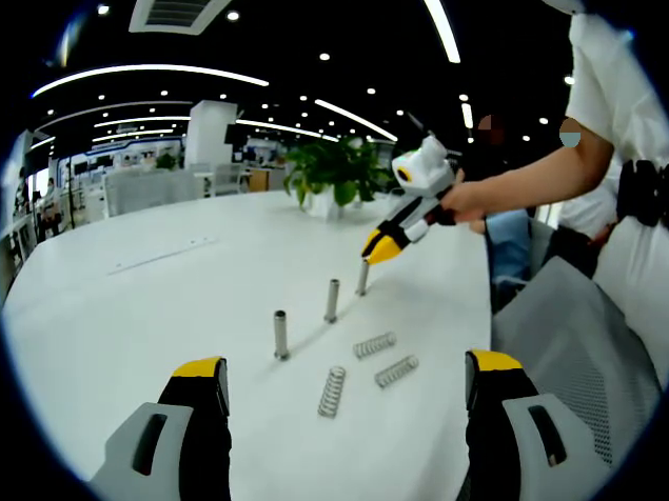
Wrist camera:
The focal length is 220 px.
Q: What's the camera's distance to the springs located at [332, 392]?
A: About 17.8 cm
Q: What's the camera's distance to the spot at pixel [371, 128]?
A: About 519.3 cm
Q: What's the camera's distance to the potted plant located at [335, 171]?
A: About 67.7 cm
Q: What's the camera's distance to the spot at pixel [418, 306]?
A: About 33.0 cm
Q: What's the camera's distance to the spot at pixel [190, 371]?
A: About 7.1 cm
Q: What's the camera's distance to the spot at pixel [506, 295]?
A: About 95.0 cm
